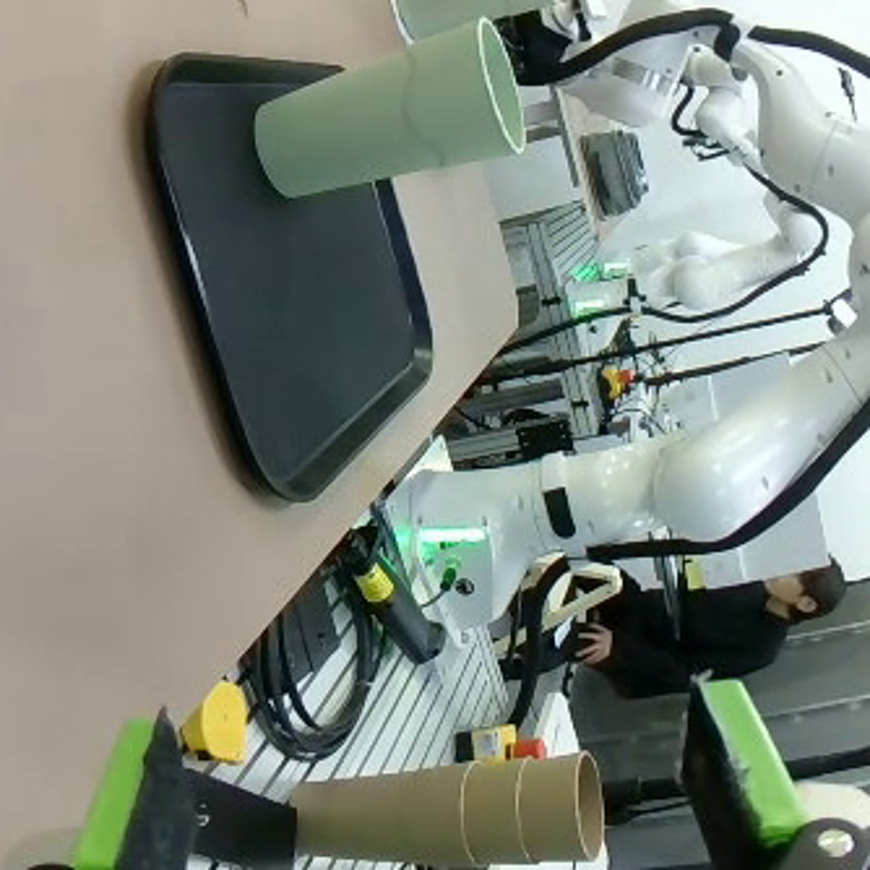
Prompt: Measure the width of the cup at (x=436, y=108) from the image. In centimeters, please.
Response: 6.8 centimeters.

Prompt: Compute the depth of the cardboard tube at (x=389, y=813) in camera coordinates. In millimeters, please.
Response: 667 millimeters.

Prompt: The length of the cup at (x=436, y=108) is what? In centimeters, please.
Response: 16.3 centimeters.

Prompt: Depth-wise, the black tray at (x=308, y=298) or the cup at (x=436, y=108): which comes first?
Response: The cup.

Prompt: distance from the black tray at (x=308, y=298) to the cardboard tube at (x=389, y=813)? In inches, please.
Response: 15.2 inches.

